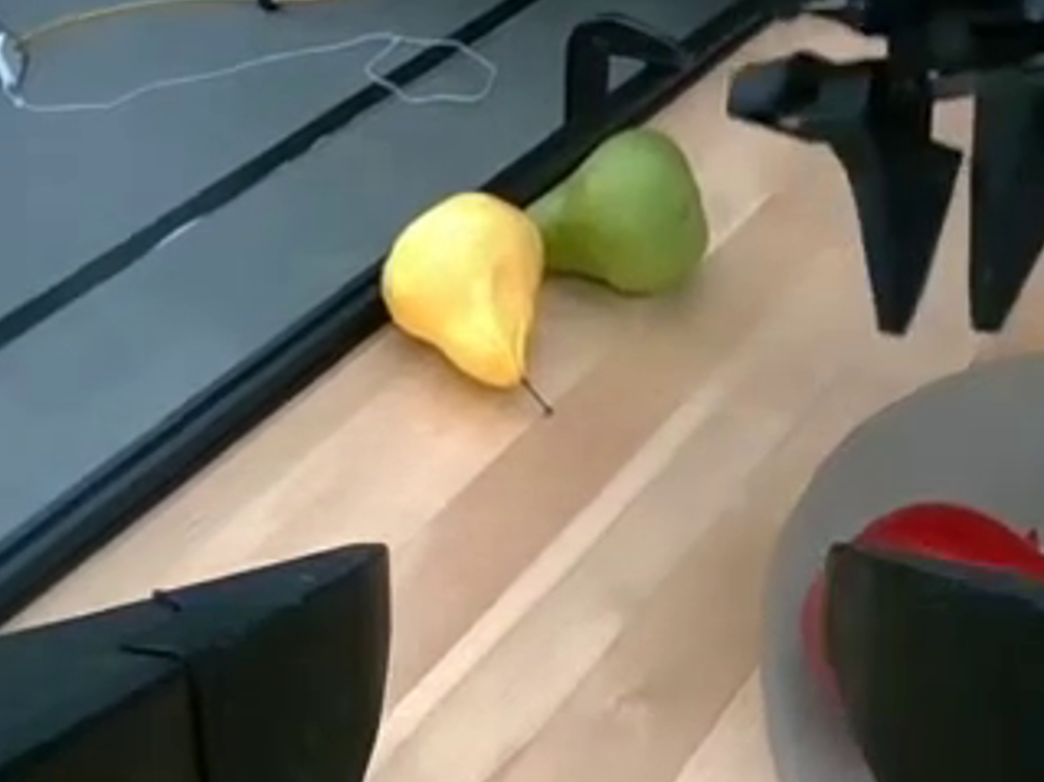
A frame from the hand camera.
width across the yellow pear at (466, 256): 0.075 m.
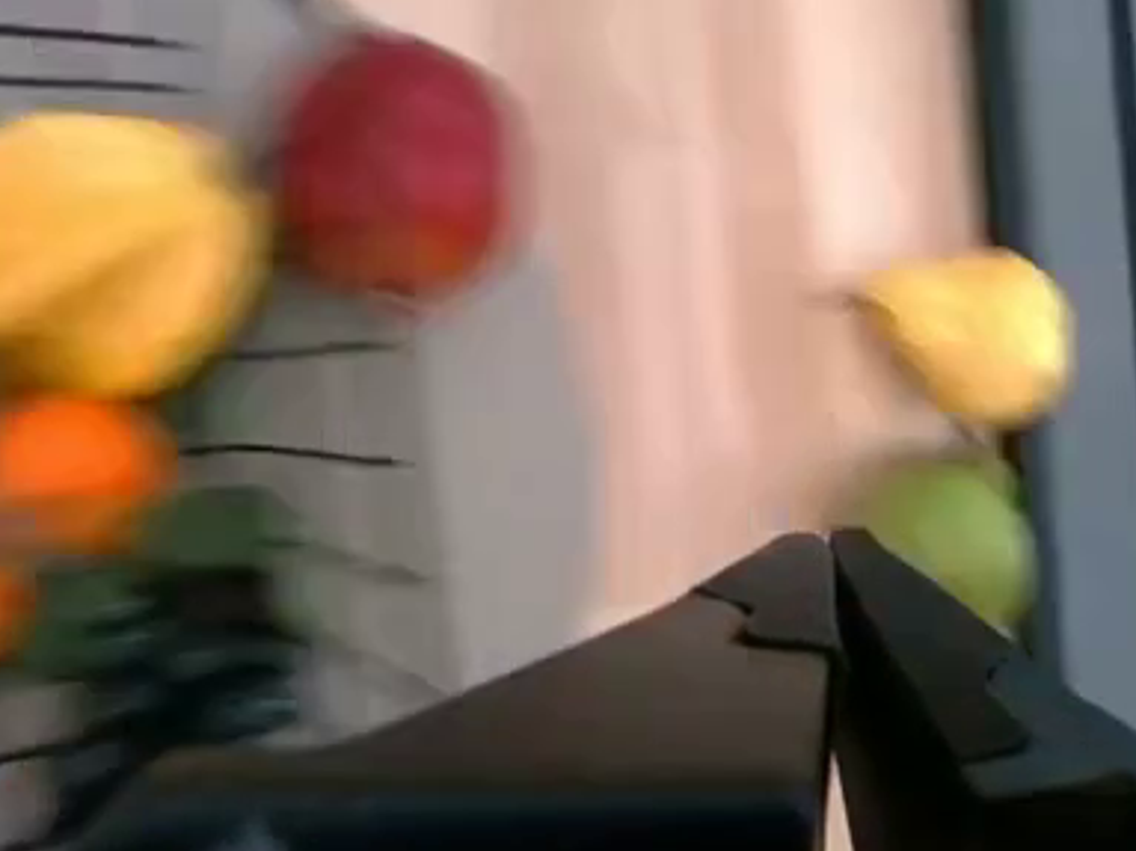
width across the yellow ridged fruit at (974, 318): 0.068 m.
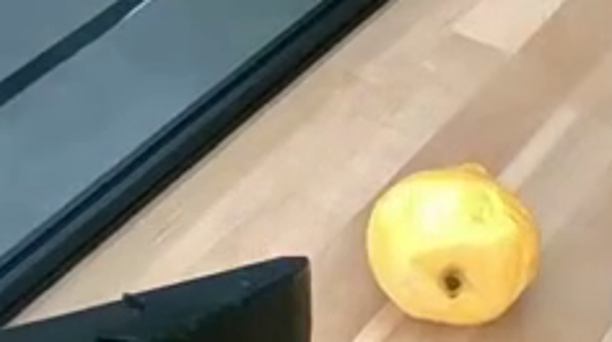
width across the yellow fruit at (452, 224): 0.083 m.
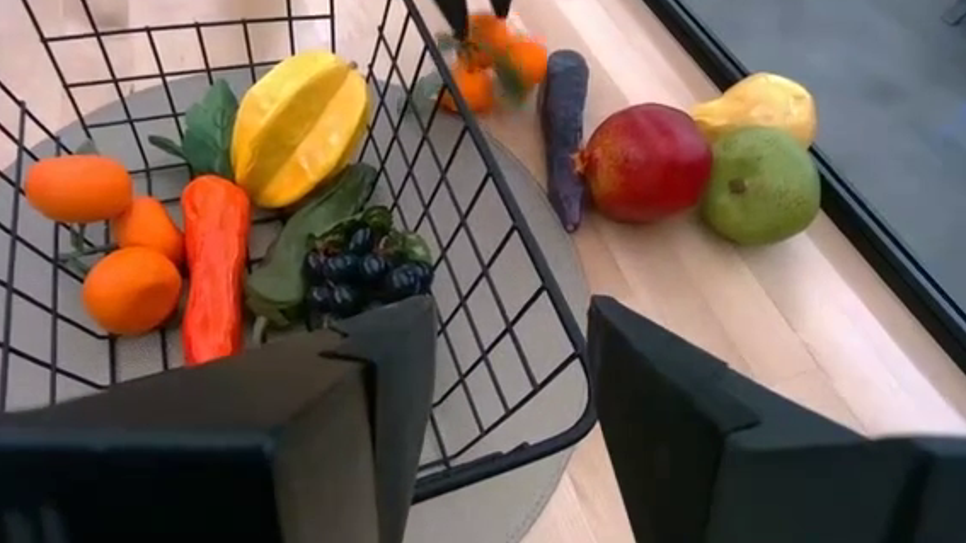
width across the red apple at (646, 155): 0.076 m.
